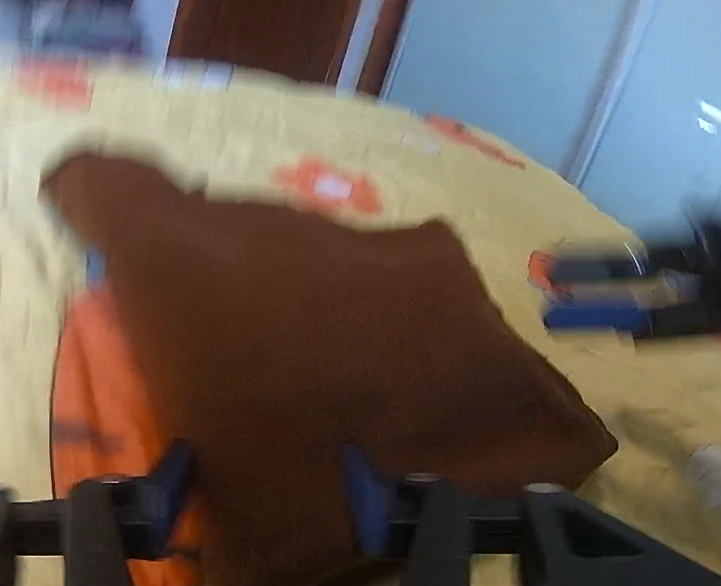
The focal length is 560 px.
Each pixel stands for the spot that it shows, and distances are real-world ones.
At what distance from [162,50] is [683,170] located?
2.182m

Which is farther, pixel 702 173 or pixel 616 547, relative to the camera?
pixel 702 173

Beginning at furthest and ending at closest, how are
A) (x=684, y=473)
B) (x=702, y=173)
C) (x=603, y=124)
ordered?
(x=603, y=124), (x=702, y=173), (x=684, y=473)

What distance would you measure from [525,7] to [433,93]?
0.389 meters

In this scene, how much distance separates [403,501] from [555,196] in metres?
0.708

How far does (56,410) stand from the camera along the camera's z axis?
7.53 inches

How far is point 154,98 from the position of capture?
1.803ft

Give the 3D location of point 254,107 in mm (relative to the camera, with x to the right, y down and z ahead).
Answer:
(-116, -216, 612)

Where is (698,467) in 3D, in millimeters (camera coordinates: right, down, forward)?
(242, 115, 325)

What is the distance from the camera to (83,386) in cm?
20.7

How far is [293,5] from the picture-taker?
243.7cm

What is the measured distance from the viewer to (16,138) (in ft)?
1.230

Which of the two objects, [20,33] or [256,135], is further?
[20,33]

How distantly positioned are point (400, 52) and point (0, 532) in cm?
172.6

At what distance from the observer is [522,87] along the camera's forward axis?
1223 millimetres

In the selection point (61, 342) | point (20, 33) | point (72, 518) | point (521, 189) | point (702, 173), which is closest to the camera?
point (72, 518)

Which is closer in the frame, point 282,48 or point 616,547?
point 616,547

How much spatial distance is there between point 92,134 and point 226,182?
5.23 inches

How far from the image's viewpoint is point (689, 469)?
1.049ft

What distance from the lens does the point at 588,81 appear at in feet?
3.482

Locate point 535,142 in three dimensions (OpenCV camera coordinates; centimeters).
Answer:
(40.8, -34.3, 120.5)

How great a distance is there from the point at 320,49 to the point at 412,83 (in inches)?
51.45

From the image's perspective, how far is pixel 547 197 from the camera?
0.714 m
